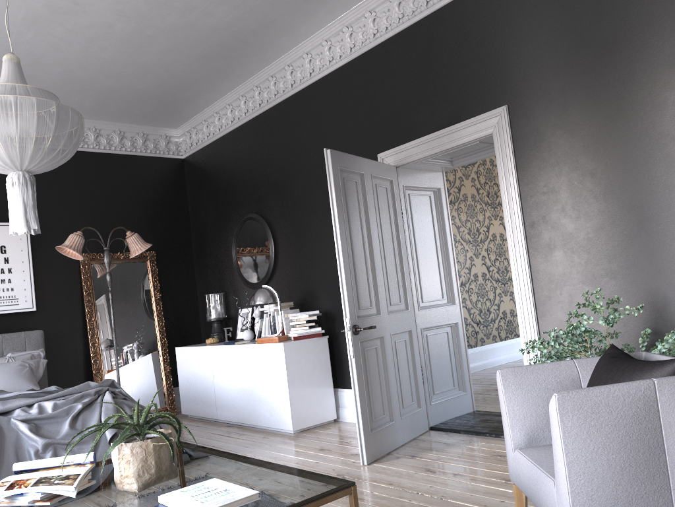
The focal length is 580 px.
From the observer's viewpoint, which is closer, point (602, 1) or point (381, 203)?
point (602, 1)

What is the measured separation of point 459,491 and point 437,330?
83.5 inches

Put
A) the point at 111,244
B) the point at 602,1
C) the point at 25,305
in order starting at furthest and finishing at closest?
the point at 111,244 > the point at 25,305 > the point at 602,1

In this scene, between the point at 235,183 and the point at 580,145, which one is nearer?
the point at 580,145

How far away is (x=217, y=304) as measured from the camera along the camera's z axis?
7.47 m

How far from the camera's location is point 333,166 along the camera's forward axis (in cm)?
443

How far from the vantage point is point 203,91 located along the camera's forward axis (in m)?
7.02

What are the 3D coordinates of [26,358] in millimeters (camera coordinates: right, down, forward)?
(-3481, 1037, 6531)

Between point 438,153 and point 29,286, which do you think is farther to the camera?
point 29,286

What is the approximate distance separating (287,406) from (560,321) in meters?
2.72

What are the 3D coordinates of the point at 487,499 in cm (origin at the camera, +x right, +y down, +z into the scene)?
(85, 133, 333)

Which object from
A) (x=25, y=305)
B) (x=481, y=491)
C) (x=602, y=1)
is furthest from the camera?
(x=25, y=305)

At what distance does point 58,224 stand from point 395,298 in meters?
4.60

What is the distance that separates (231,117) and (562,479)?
20.4 ft

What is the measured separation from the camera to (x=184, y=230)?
8.31 meters

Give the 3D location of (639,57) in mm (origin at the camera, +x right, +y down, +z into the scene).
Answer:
(1898, -1304, 3679)

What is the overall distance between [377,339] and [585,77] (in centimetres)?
240

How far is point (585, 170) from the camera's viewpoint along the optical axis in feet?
13.0

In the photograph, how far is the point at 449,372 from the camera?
5.53m

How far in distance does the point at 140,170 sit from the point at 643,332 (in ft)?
21.8

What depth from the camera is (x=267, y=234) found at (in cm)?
680

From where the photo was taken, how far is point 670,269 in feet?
11.8

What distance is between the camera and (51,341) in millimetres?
7006
